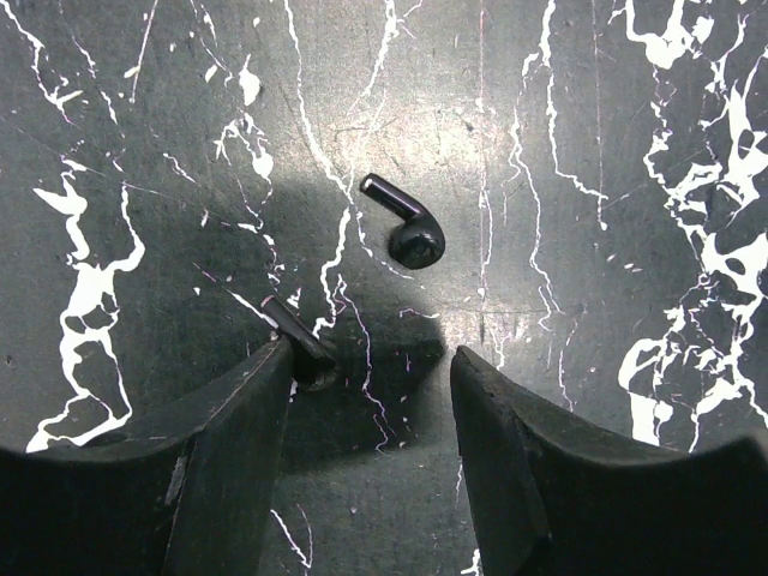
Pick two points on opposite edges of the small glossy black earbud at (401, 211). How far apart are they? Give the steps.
Actual size ≈ 2.8 cm
Edge pixels: (388, 181), (426, 265)
Apparent size = √((426 − 388)² + (265 − 181)²) = 92 px
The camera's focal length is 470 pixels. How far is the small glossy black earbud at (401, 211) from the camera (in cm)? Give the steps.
Distance from the camera = focal length × actual size / apparent size = 470 × 2.8 / 92 = 14.3 cm
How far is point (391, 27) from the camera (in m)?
0.137
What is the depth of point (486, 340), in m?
0.160
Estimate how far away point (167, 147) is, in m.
0.134
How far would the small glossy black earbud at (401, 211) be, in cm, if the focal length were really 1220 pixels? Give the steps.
Distance from the camera = focal length × actual size / apparent size = 1220 × 2.8 / 92 = 37.1 cm
